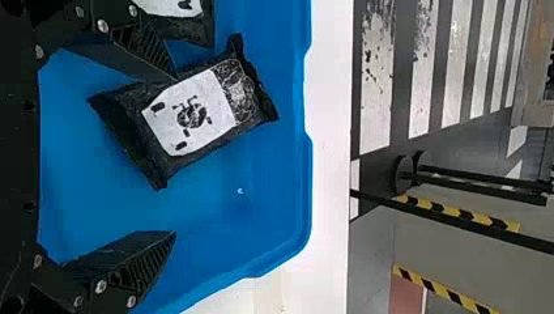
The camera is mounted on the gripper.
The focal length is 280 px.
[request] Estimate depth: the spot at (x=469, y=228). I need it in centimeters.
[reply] 130.2 cm.
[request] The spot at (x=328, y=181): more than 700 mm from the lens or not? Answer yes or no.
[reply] no
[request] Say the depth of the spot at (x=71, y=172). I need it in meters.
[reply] It's roughly 0.210 m from the lens.
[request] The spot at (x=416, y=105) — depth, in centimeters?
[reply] About 234.8 cm from the camera.
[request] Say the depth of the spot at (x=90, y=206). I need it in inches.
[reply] 8.8 in from the camera.
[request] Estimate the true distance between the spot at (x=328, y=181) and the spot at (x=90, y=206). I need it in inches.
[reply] ~12.0 in
